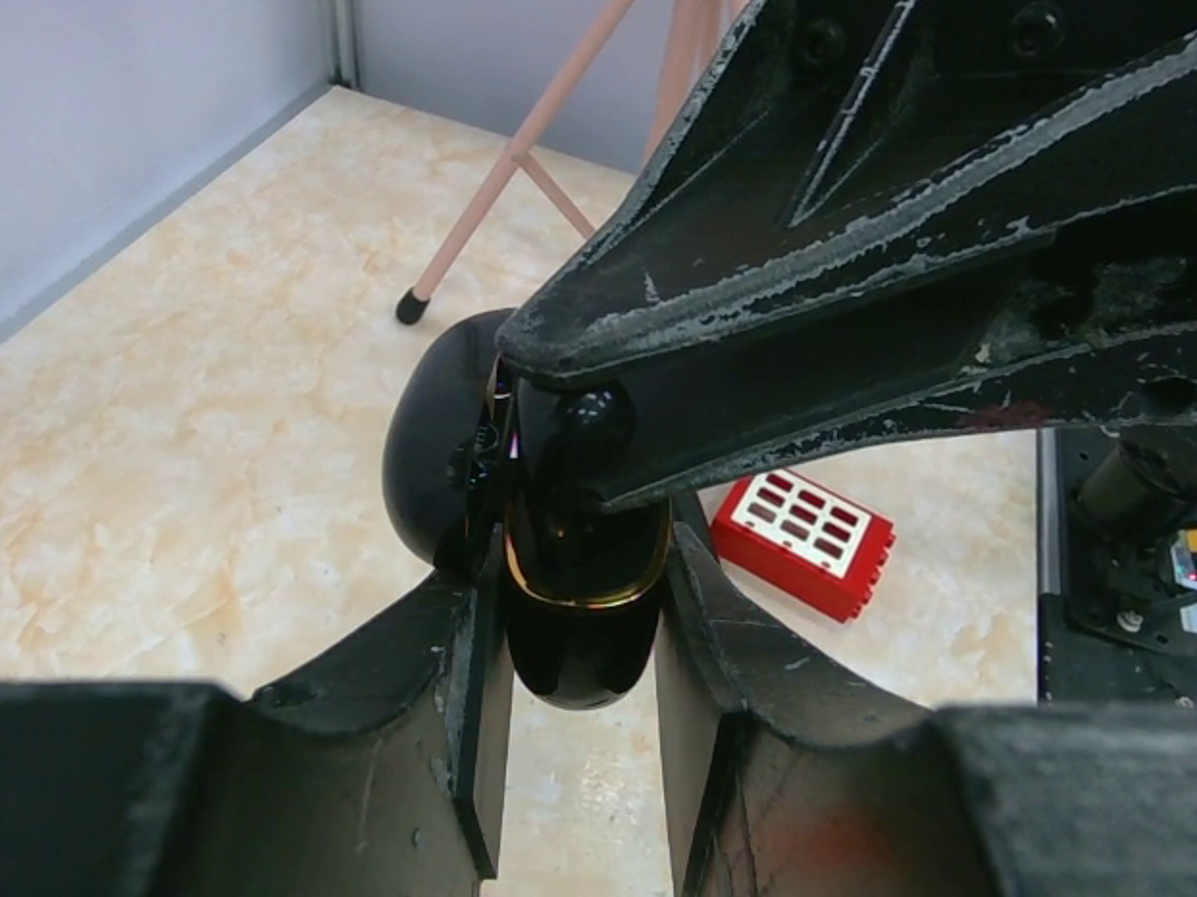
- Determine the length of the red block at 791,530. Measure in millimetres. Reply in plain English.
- Judging from the image, the red block at 791,530 is about 99 millimetres long.
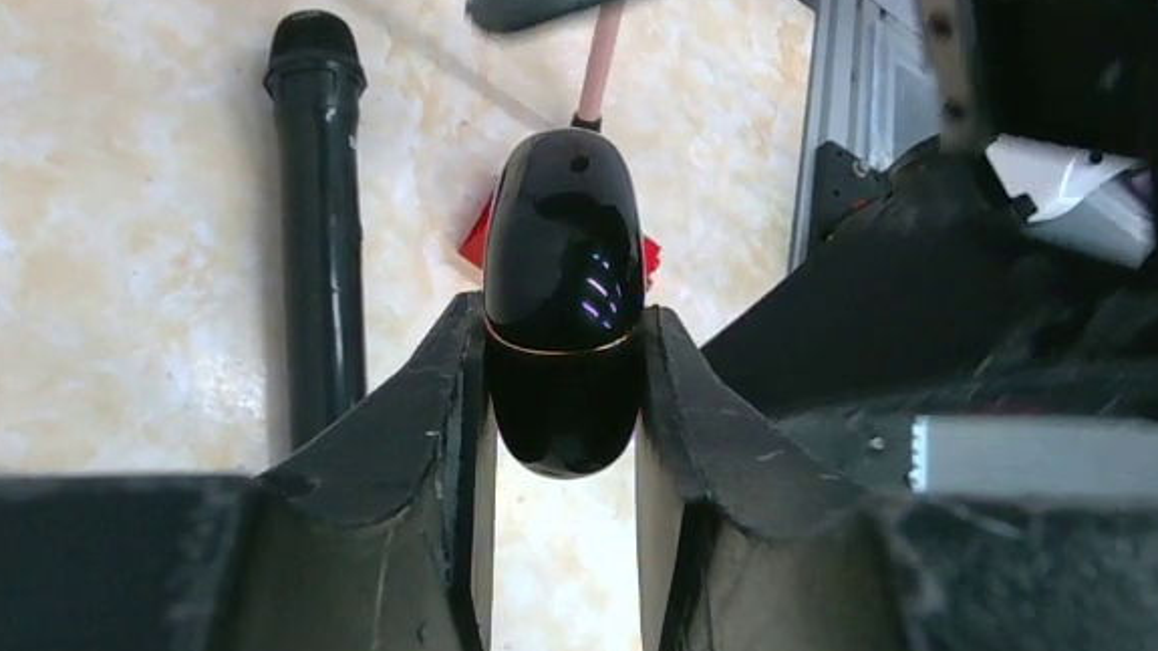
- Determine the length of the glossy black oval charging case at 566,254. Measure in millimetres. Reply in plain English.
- Judging from the image, the glossy black oval charging case at 566,254 is about 52 millimetres long.
